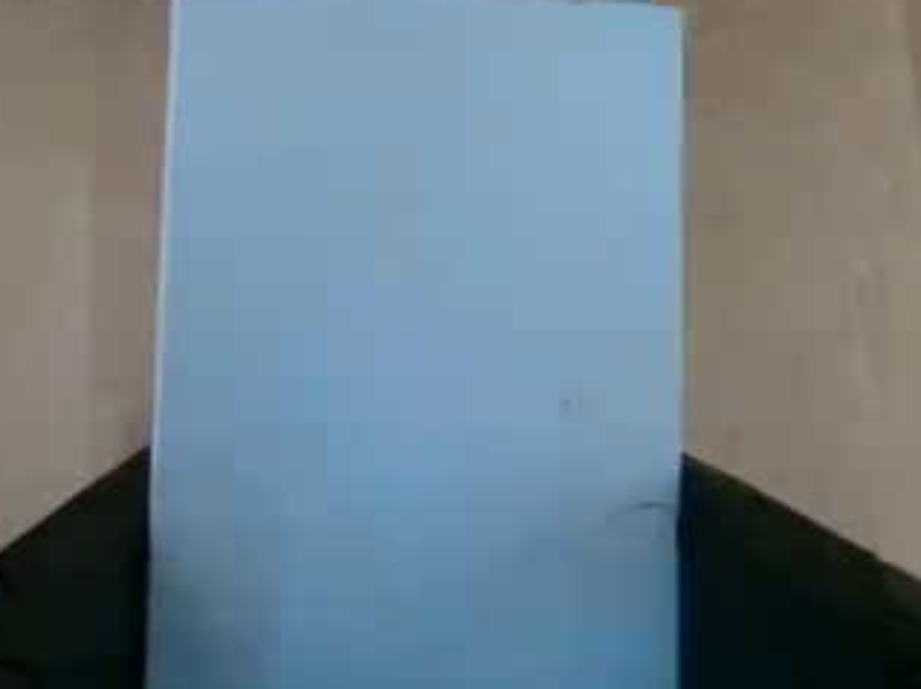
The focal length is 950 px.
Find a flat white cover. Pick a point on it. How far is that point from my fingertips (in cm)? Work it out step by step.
Where the fingertips would meet: pixel (413, 507), depth ≈ 10.9 cm
Flat white cover: pixel (421, 256), depth ≈ 8.8 cm
Forward = object depth - fingertip depth = 8.8 - 10.9 = -2.1 cm
Right of the fingertips ≈ -0.1 cm
Down from the fingertips ≈ -2.7 cm
Distance = √(forward² + right² + down²) = √((-2.1)² + (-0.1)² + (-2.7)²) = 3.4 cm
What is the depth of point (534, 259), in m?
0.089
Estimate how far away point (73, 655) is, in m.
0.071
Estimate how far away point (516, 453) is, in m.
0.087
